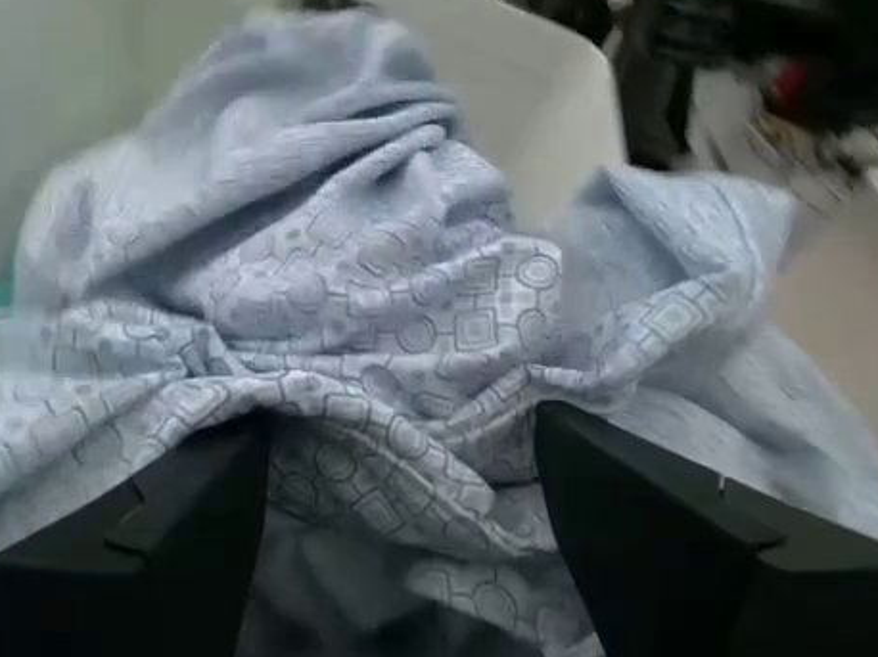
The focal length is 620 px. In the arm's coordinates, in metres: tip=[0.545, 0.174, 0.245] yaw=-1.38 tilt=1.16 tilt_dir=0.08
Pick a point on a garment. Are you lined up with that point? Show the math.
Garment: at (277, 265)
Where the gripper would land if lowered straight down: (409, 439)
Error right in the image ≈ -0.029 m
Error up in the image ≈ 0.021 m
Image right, in the arm's axes = (cos(yaw), sin(yaw)) = (cos(-1.38), sin(-1.38)) = (0.190, -0.982)
Image up, in the arm's axes = (-sin(yaw), cos(yaw)) = (0.982, 0.190)
Move = error right × image right + error up × image up = -0.029 × (0.190, -0.982) + 0.021 × (0.982, 0.190) = (0.015, 0.032) m
New position = tip + move = (0.545, 0.174) + (0.015, 0.032) = (0.560, 0.206) m
Distance to move = √(0.015² + 0.032²) = 0.035 m
Lined up (within 0.02 m)? 0.035 ≥ 0.02, so no
